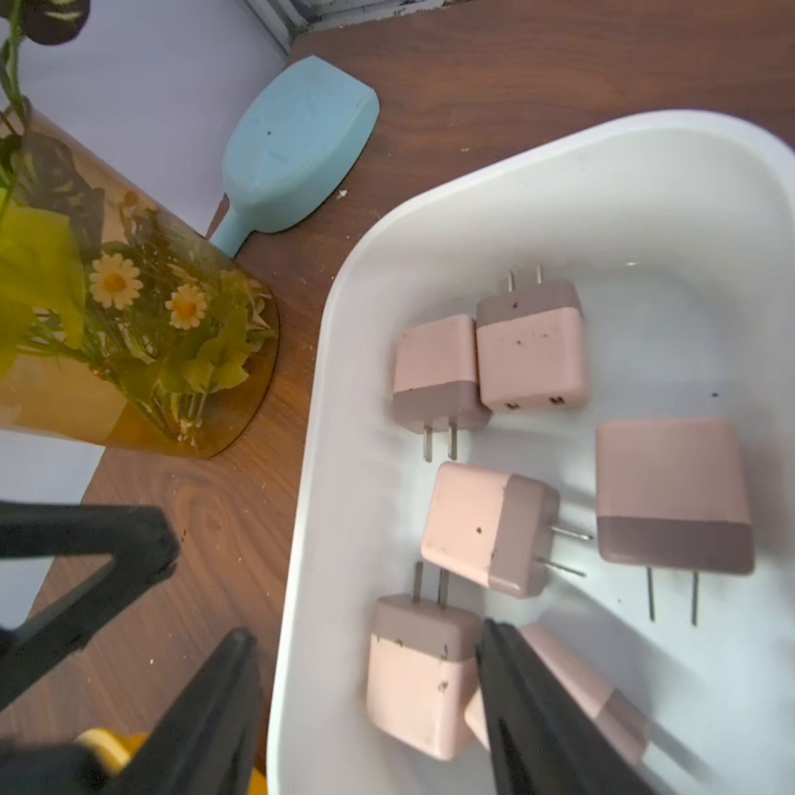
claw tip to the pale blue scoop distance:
34.0 centimeters
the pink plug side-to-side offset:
right by 2.5 centimeters
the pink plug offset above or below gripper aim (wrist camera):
down by 7.4 centimeters
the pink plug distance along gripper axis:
4.5 centimeters
